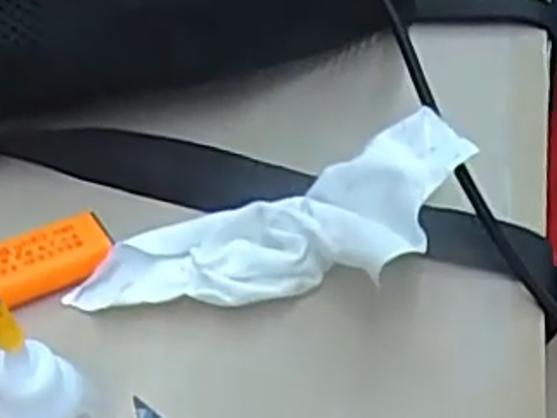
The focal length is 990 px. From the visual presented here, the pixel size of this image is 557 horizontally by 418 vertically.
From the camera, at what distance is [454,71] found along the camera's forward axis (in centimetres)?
46.9

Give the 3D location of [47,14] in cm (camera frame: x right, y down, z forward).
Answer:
(-8.3, -7.0, 36.0)

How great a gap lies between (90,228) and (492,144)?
0.205 metres

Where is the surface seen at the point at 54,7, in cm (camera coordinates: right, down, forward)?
(-8.0, -7.2, 35.8)

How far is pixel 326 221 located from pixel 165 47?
100 mm

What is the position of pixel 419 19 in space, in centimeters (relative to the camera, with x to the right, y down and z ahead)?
(6.6, -8.9, 46.8)

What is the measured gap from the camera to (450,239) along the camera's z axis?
37.1 centimetres

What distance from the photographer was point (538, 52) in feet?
1.530

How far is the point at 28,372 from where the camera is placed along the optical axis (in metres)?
0.248

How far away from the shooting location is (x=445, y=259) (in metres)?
0.367

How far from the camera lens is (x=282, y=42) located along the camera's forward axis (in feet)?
1.336

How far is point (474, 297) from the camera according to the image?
1.186ft

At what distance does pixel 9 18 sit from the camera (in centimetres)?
35.8

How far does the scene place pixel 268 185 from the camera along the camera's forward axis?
0.376 metres
